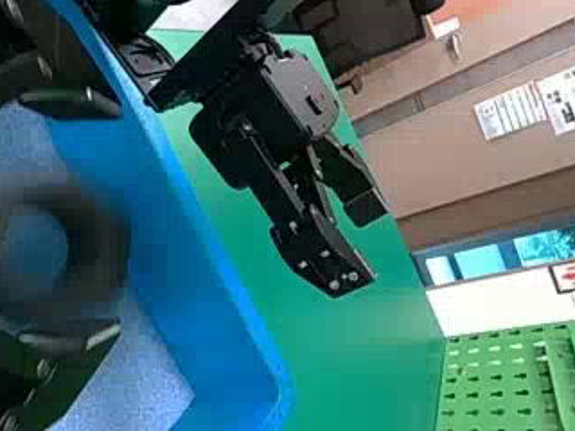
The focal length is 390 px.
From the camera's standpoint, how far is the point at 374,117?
97.48 inches

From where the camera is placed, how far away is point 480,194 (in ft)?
7.289

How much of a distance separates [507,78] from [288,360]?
6.923ft

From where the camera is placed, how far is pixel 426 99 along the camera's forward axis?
7.555 feet

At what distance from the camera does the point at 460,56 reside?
2156 mm

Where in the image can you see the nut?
(92,255)

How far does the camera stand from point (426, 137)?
7.452 ft

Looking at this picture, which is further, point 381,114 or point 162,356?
point 381,114

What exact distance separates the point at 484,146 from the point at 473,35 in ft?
2.002

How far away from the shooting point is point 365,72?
241.3 cm

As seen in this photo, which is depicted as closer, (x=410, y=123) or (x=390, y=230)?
(x=390, y=230)

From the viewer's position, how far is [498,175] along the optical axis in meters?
2.134

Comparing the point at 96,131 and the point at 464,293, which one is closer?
the point at 96,131

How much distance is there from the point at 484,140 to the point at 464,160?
0.478 feet

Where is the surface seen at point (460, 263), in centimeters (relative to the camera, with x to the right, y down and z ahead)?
(159.3, 43.8, 353.5)

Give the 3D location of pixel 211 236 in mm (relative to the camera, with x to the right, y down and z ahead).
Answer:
(-58, 16, 295)

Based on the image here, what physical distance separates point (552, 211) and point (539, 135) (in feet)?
1.373

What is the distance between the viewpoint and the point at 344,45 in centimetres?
187.8
